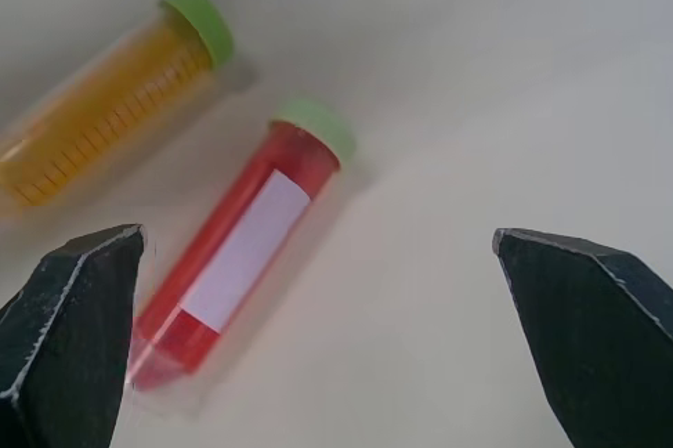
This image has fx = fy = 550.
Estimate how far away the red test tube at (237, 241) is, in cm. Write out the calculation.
True size ≈ 12.1 cm
Edges: (133, 385), (331, 112)
Size in the image = √((331 - 133)² + (385 - 112)²) = 337 px
Distance = focal length · true size / size in the image = 550 · 12.1 / 337 = 19.7 cm
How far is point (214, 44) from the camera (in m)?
0.21
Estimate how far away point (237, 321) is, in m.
0.21
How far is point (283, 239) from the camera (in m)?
0.20
